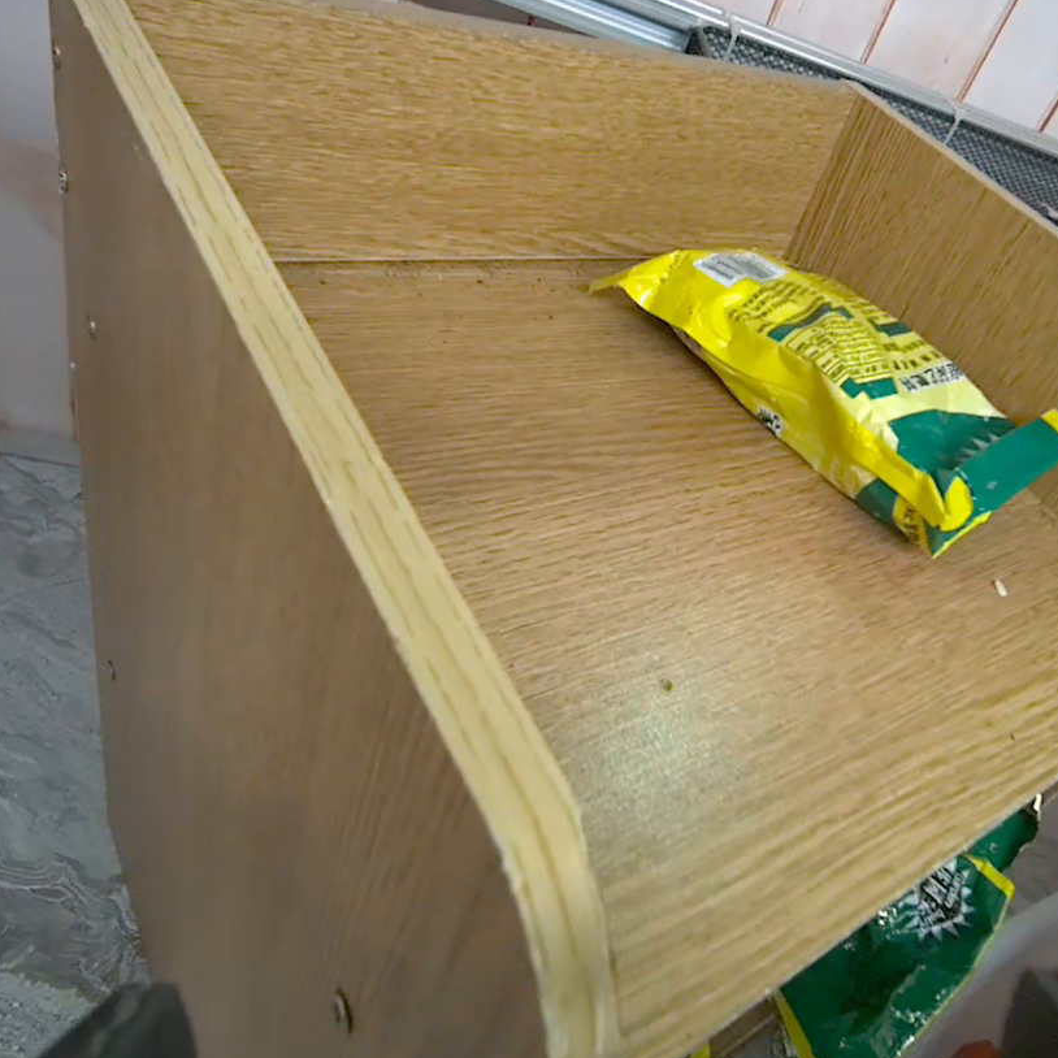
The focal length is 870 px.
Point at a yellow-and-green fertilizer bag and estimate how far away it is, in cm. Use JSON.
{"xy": [832, 371], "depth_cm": 28.1}
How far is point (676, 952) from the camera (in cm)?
16.8
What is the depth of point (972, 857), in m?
0.334
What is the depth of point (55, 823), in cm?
45.6
